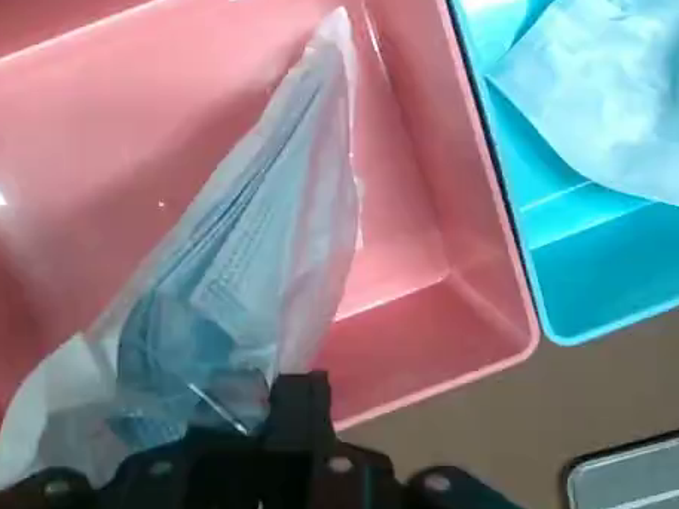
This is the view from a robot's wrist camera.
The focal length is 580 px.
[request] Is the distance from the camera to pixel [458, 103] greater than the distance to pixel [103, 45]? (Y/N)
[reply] N
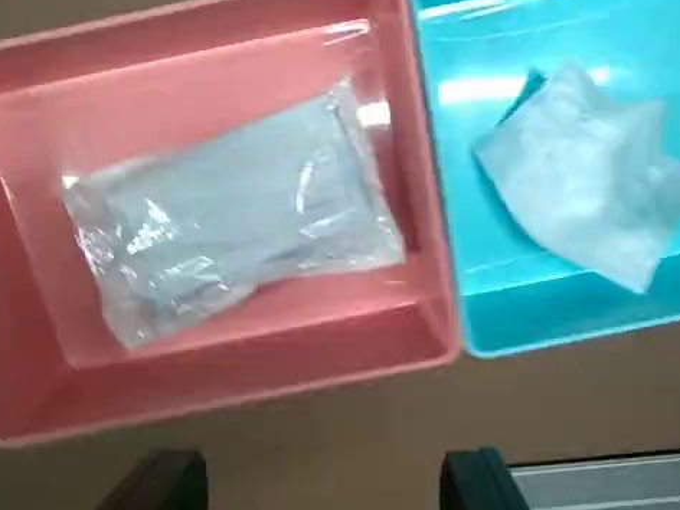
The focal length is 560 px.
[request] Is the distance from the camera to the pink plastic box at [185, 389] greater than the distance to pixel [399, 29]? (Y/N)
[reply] Y
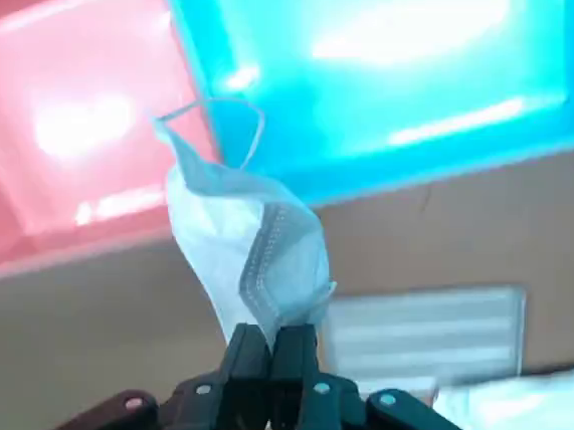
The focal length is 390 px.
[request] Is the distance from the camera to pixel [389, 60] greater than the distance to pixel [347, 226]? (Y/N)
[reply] N
